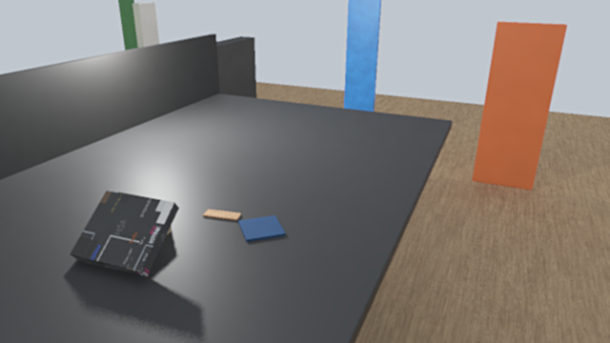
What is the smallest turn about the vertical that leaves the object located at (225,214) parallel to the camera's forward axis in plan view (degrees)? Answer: 76°
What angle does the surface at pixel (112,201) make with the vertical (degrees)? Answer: 55°
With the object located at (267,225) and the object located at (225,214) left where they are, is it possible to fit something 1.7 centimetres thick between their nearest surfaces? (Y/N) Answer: N
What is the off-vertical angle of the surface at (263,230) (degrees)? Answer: 90°
